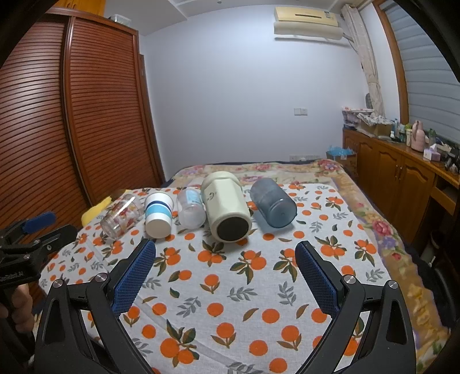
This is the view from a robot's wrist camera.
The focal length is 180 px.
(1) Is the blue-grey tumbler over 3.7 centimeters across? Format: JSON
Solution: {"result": true}
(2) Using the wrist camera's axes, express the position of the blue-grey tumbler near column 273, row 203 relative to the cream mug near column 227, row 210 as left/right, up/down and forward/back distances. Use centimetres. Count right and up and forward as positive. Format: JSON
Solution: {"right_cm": 8.1, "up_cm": 0.9, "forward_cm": 3.0}
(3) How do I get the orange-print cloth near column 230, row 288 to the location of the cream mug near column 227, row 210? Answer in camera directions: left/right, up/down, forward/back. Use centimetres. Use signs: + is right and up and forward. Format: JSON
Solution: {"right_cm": -0.4, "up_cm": 10.3, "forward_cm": 5.7}
